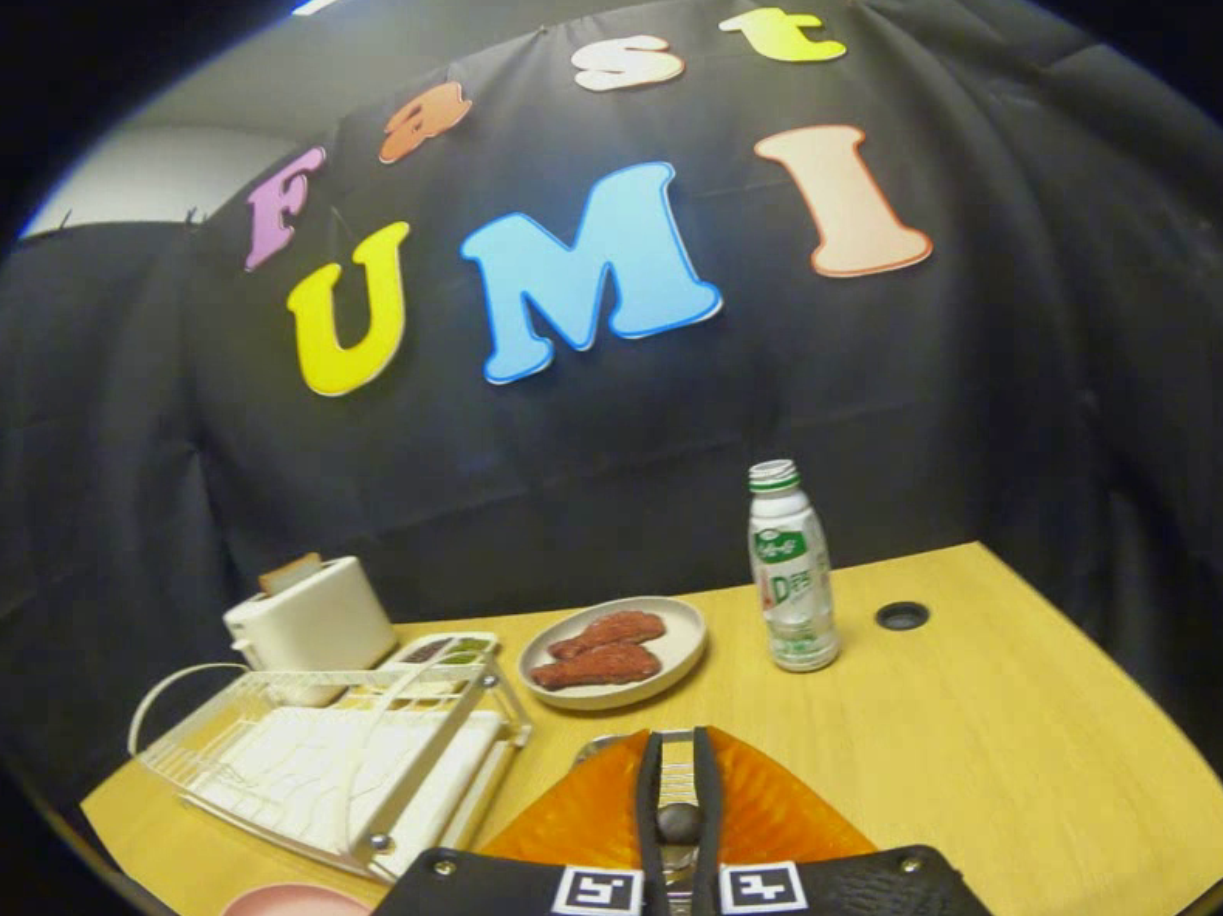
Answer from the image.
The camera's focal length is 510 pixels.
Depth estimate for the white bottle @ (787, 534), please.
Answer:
36.6 cm
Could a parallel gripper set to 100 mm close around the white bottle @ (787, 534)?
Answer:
yes
